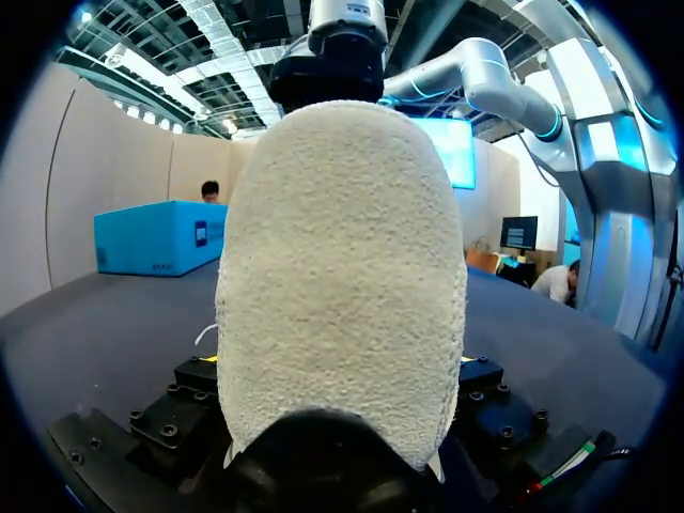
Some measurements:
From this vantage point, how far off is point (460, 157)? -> 159 cm
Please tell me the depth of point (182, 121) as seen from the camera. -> 378 cm
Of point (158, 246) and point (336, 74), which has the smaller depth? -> Point (336, 74)
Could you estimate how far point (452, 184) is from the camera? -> 166 cm
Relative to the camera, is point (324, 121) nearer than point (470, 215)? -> Yep
